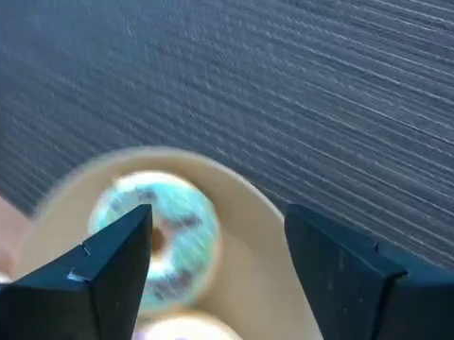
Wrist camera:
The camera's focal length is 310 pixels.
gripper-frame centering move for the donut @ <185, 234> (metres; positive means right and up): -0.017, -0.042
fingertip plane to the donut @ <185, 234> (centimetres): 5.8
